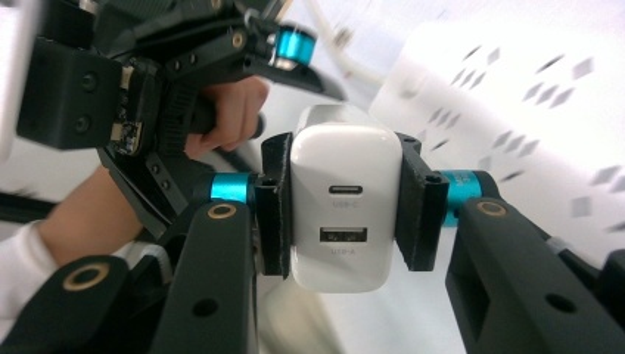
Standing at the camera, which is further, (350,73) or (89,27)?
(350,73)

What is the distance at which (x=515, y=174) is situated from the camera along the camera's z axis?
5.76 inches

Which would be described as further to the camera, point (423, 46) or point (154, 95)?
point (423, 46)

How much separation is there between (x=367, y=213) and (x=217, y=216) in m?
0.048

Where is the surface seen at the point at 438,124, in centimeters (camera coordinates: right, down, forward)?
(7.3, -3.0, 18.4)

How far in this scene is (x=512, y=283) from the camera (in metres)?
0.053

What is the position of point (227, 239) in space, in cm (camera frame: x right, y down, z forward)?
(-1.7, 1.3, 6.5)

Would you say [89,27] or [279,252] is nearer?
[279,252]

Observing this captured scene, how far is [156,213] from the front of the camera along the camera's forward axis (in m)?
0.157

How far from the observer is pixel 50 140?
143 millimetres

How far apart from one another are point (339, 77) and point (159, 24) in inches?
7.84

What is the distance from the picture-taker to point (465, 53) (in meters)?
0.187

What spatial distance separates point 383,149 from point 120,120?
13.7 centimetres

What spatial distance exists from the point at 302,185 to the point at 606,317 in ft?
0.237

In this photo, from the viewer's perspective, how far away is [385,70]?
0.275m

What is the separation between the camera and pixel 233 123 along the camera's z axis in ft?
0.686

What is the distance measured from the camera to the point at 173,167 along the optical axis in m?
0.160
